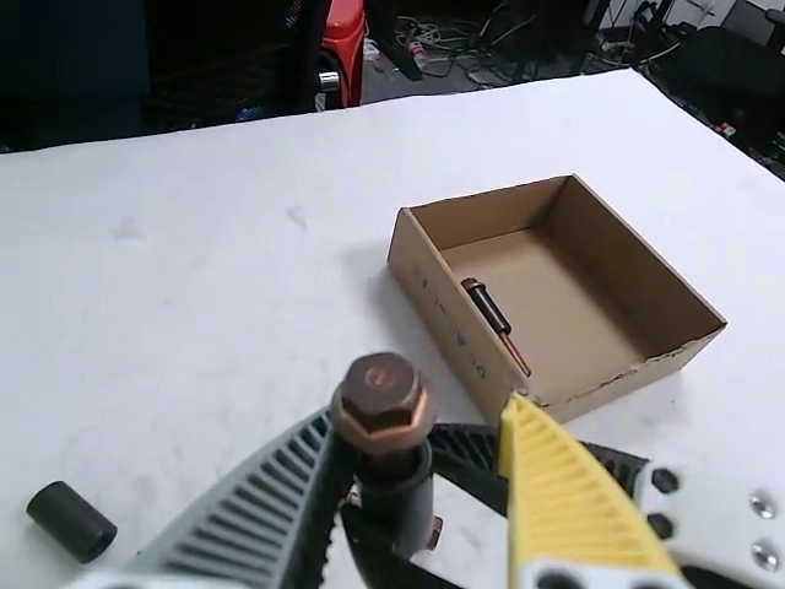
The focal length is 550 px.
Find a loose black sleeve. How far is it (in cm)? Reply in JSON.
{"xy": [72, 522], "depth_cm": 23.5}
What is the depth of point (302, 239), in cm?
38.5
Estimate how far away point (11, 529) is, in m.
0.241
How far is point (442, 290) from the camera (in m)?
0.325
